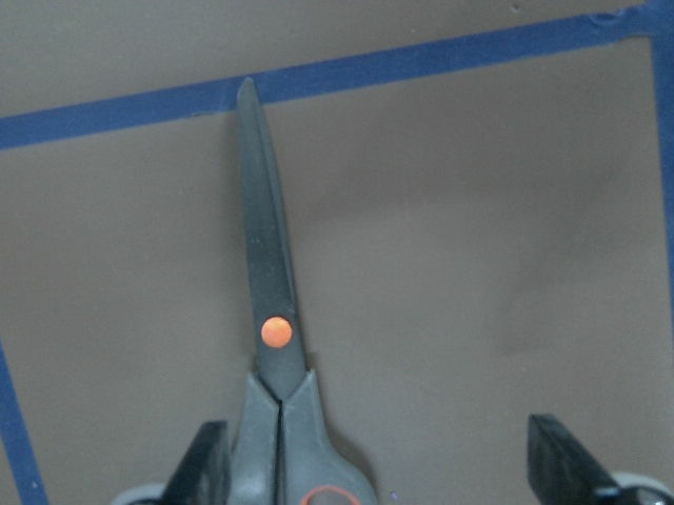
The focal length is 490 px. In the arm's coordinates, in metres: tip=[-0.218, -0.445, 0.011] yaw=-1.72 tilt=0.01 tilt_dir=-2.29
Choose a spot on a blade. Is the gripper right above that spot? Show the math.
Blade: pixel (281, 365)
Spot straight below the gripper: (372, 414)
Error right in the picture ≈ -0.030 m
Error up in the picture ≈ 0.021 m
Picture right, in the arm's axes = (cos(yaw), sin(yaw)) = (cos(-1.72), sin(-1.72)) = (-0.149, -0.989)
Picture up, in the arm's axes = (-sin(yaw), cos(yaw)) = (0.989, -0.149)
Move = error right · picture right + error up · picture up = -0.030 · (-0.149, -0.989) + 0.021 · (0.989, -0.149) = (0.025, 0.027) m
Target = tip + move = (-0.218, -0.445) + (0.025, 0.027) = (-0.193, -0.418) m
Distance to move = √(0.025² + 0.027²) = 0.037 m
Lined up (within 0.02 m)? 0.037 ≥ 0.02, so no
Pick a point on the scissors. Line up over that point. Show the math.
Scissors: pixel (286, 463)
Spot straight below the gripper: (372, 414)
Error right in the picture ≈ -0.029 m
Error up in the picture ≈ -0.014 m
Picture right, in the arm's axes = (cos(yaw), sin(yaw)) = (cos(-1.72), sin(-1.72)) = (-0.149, -0.989)
Picture up, in the arm's axes = (-sin(yaw), cos(yaw)) = (0.989, -0.149)
Move = error right · picture right + error up · picture up = -0.029 · (-0.149, -0.989) + (-0.014) · (0.989, -0.149) = (-0.010, 0.031) m
Target = tip + move = (-0.218, -0.445) + (-0.010, 0.031) = (-0.228, -0.414) m
Distance to move = √((-0.010)² + 0.031²) = 0.033 m
Lined up before moving (within 0.02 m)? 0.033 ≥ 0.02, so no
